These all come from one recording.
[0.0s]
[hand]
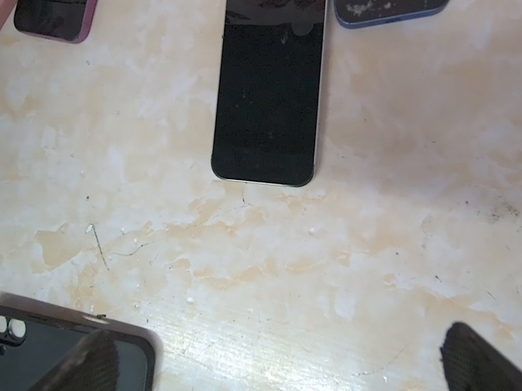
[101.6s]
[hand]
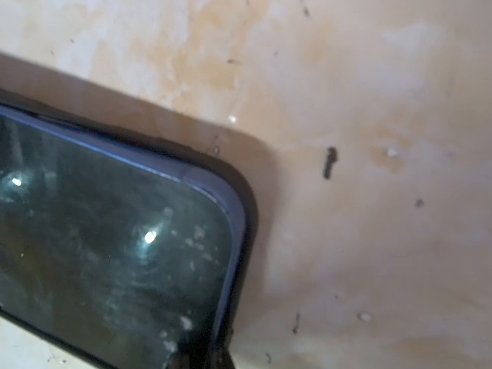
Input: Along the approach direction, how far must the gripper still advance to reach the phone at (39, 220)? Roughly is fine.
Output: roughly 2 cm
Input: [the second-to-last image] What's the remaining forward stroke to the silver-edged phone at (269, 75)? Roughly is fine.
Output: roughly 16 cm
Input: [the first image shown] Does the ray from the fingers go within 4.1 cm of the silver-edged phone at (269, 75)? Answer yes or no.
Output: yes
